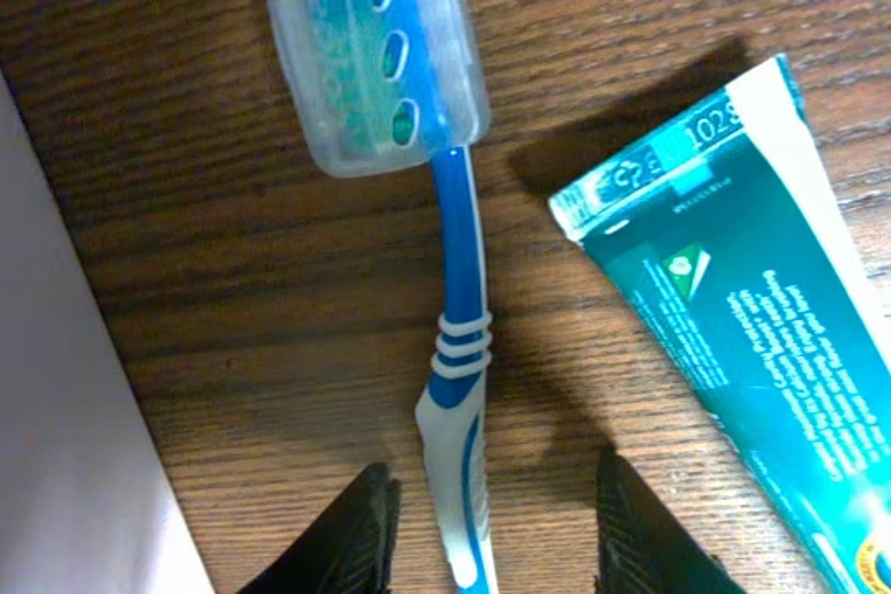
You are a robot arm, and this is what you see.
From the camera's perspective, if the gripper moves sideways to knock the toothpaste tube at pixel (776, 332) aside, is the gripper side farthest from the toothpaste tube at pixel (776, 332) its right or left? left
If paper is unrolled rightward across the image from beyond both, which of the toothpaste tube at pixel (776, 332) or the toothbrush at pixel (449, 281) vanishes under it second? the toothpaste tube
